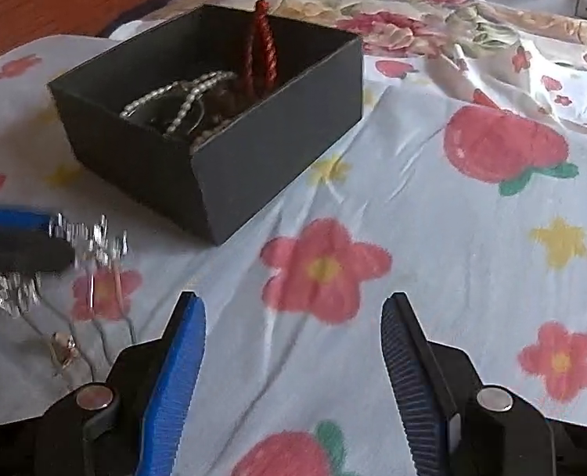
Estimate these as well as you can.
**Is pixel column 8, row 99 at less than 79cm from the camera? Answer in JSON.**
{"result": true}

**What's the depth of pixel column 477, row 396 in this frame (centimetres)? Answer in JSON.**
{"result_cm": 7.8}

**Pixel column 444, row 163 and pixel column 8, row 99: distance (centimetres)? Answer in JSON.**
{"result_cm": 35.2}

